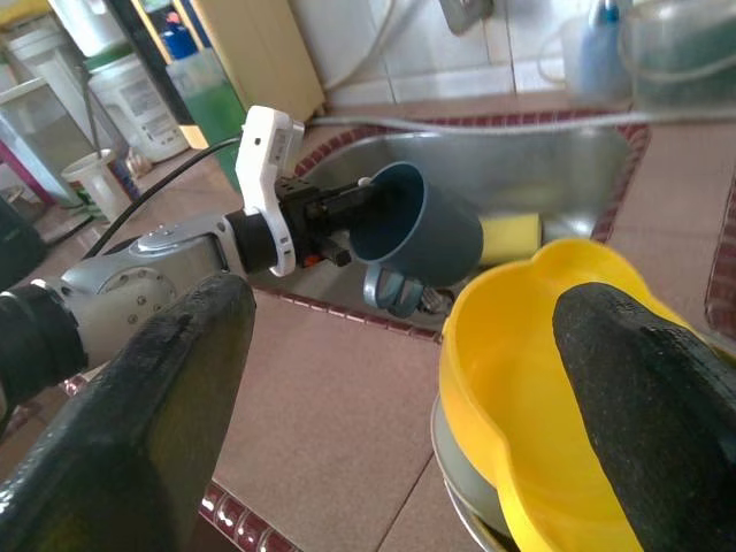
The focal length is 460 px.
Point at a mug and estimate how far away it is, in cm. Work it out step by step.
Location: (422, 240)
Opposite edges: (364, 297), (446, 193)
Span in the image = √((446 - 364)² + (297 - 193)²) = 132 px
Physical span ≈ 9.7 cm
Depth = focal length × physical span / span in the image = 460 × 9.7 / 132 = 33.8 cm
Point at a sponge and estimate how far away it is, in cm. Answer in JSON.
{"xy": [512, 238], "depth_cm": 57.4}
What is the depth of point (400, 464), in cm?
24.7
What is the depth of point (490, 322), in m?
0.205
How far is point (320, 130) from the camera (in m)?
0.718
